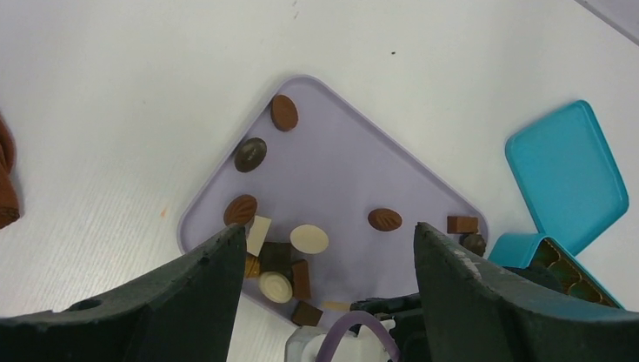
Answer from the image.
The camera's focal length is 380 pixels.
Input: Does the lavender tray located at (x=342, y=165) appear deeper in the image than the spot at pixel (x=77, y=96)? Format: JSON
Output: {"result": true}
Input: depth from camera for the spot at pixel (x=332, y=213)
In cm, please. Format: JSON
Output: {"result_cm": 39.4}
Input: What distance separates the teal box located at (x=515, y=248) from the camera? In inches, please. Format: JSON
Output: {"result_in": 16.9}
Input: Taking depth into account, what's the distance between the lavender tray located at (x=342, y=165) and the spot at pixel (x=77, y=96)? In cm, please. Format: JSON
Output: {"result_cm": 25.2}
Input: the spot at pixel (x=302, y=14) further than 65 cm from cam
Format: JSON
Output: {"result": false}
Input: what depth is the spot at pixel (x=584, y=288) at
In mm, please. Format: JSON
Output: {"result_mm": 445}
